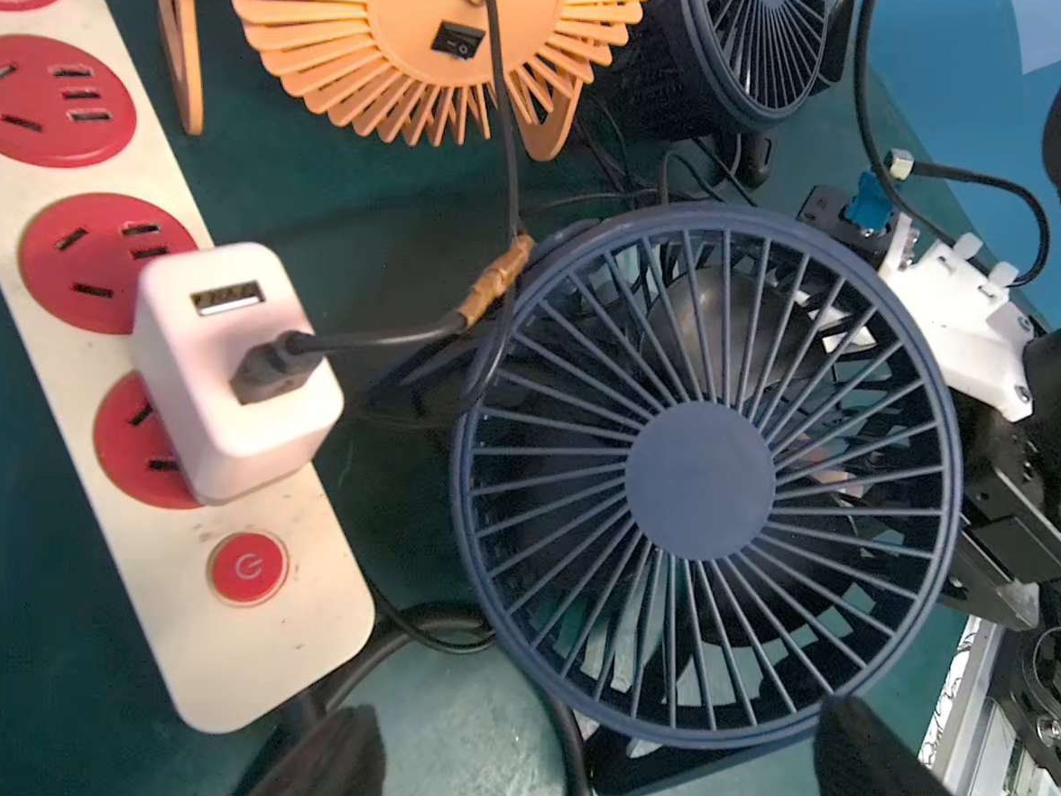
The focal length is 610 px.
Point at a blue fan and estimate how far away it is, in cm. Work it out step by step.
Pixel: (705, 484)
Endpoints: (612, 728), (808, 227)
Size in the image = √((808 - 612)² + (728 - 227)²) = 538 px
Physical size ≈ 12.0 cm
Depth = focal length · physical size / size in the image = 610 · 12.0 / 538 = 13.6 cm
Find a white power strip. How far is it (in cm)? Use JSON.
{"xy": [242, 578], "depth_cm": 13.9}
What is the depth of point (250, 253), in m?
0.12
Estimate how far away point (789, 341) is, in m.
0.15
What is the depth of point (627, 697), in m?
0.15
